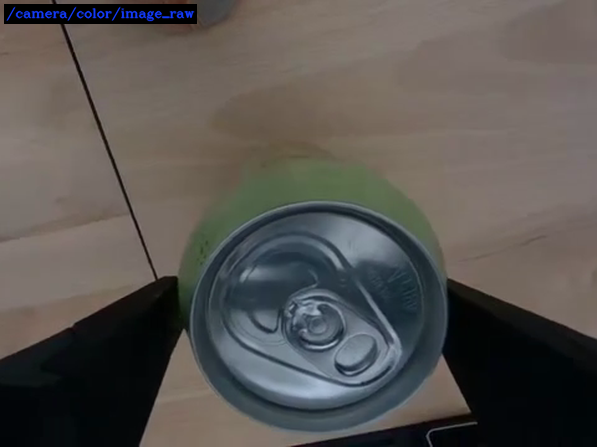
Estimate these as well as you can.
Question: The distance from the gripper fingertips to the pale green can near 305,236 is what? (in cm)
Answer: 3 centimetres.

